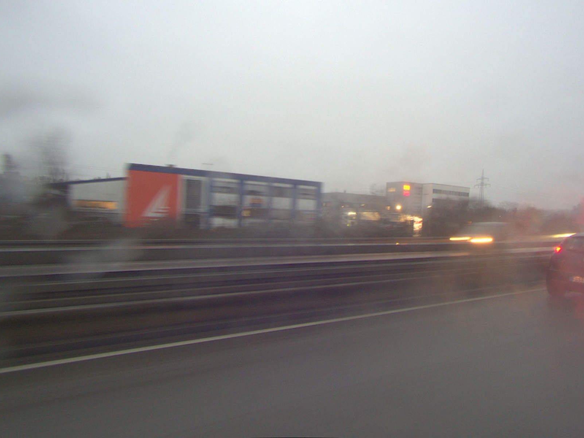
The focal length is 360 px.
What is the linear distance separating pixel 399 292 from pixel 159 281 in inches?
184

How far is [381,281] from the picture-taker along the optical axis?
8.23 metres

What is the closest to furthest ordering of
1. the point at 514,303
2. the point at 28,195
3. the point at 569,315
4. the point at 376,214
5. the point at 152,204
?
the point at 569,315, the point at 514,303, the point at 28,195, the point at 152,204, the point at 376,214

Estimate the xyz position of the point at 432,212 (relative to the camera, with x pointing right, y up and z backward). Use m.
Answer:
(11.74, 0.48, -29.87)

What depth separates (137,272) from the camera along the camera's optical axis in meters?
5.89

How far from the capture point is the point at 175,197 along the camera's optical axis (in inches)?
1713

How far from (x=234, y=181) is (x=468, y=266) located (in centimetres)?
3992

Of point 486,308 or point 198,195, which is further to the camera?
point 198,195

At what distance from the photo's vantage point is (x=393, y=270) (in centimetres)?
789

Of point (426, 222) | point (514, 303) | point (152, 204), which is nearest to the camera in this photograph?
point (514, 303)

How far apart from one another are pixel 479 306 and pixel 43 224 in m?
18.3

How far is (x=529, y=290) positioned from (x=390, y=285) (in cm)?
258

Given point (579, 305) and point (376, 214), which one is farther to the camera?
point (376, 214)

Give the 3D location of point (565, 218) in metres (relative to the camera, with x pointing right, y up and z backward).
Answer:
(4.92, 0.01, -6.38)

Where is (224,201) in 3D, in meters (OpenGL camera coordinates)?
(-8.66, 2.19, -46.16)

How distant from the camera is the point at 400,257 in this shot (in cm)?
898

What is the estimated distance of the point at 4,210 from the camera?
18819mm

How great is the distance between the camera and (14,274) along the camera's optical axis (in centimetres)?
518

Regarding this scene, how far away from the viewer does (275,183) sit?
49.2 m

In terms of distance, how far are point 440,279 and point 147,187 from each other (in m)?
39.2

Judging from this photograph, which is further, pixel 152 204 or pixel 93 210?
pixel 152 204

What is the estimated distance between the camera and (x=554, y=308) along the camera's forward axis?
6289mm

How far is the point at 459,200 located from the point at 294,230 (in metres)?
17.7
